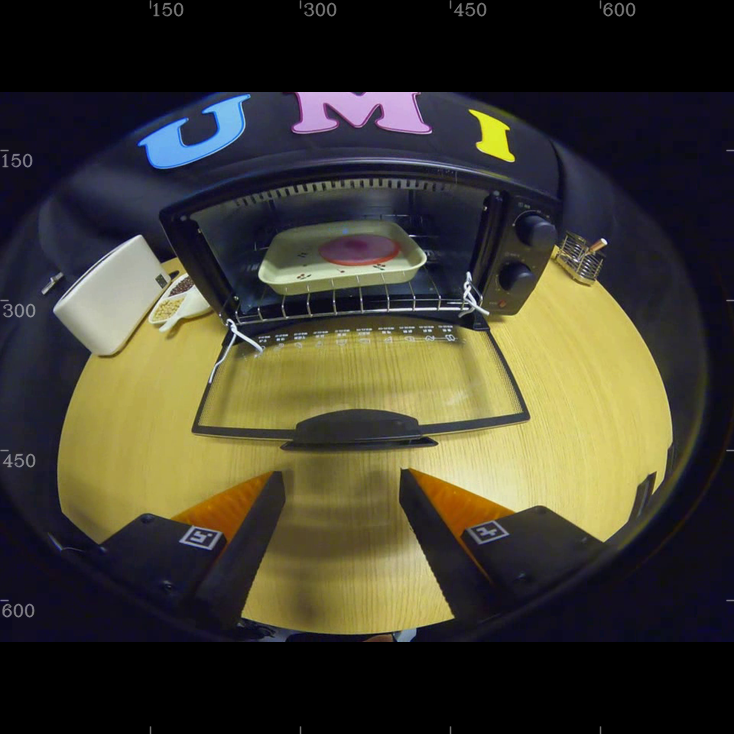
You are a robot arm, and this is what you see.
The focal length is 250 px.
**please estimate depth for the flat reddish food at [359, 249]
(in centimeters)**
approximately 22.9 cm

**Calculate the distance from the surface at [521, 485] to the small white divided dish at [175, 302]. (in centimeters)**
approximately 50.0 cm

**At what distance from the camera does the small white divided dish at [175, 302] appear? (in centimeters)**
approximately 28.6 cm

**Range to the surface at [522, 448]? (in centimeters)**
approximately 18.8 cm

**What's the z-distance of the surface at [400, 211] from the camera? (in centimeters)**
approximately 34.4 cm

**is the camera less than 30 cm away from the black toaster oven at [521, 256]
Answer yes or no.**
yes

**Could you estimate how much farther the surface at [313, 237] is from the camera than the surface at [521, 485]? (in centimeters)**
approximately 7.8 cm

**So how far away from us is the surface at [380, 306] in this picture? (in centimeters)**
approximately 23.1 cm

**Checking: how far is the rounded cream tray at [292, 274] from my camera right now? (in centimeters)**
approximately 20.8 cm

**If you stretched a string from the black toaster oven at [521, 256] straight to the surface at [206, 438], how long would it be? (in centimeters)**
approximately 36.7 cm

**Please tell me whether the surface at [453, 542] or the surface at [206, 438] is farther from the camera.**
the surface at [206, 438]

